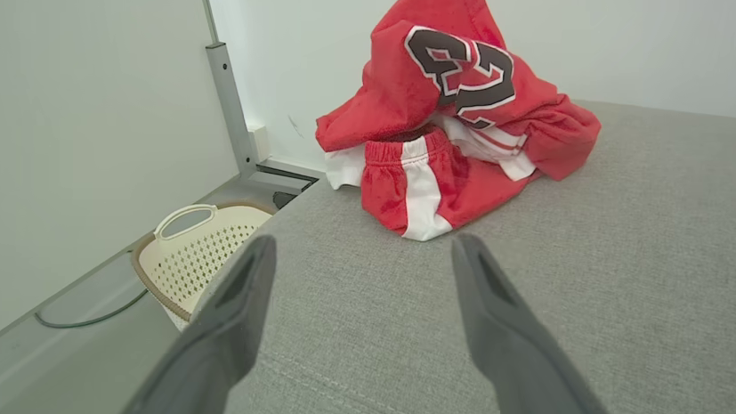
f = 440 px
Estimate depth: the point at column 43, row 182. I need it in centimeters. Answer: Roughly 68.7 cm from the viewpoint.
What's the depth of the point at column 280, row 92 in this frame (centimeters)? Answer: It's about 100.6 cm away.
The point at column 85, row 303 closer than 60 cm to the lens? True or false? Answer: false
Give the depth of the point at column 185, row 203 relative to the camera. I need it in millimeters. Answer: 930 mm, roughly.
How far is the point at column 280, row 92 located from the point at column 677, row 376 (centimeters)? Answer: Best guess: 93.6 cm.
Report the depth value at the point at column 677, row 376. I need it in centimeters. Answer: 21.5 cm.
